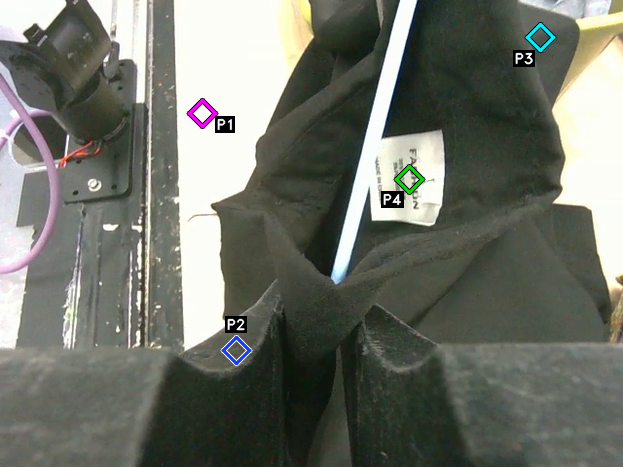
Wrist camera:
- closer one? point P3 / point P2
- point P2
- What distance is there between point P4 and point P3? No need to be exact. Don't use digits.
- eight inches
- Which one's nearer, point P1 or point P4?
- point P4
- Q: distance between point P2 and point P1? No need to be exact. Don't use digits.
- seventeen inches
